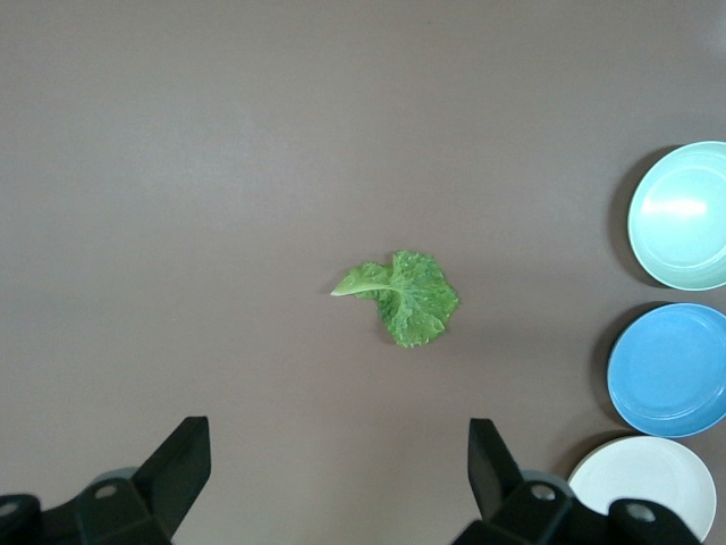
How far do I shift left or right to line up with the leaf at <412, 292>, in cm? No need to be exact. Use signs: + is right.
+7

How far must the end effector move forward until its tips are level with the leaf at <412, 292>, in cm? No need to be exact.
44

